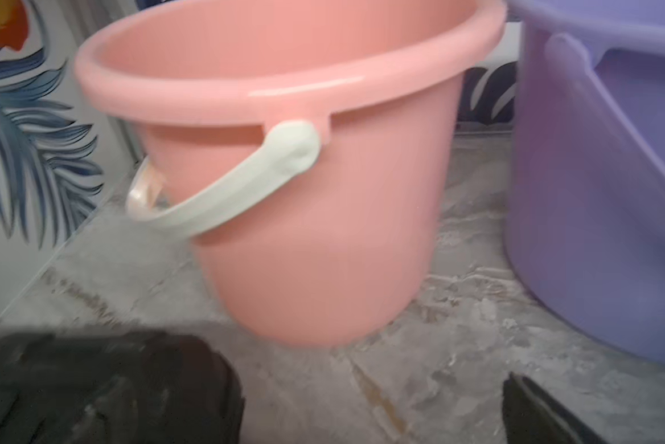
The lateral shift required before the jaws line up with the white handle is 12 millimetres to the left.
The white handle lies ahead of the gripper tips, along the gripper axis, by 51 millimetres.
To point straight at the white handle, the robot's hand shifts in its camera picture up.
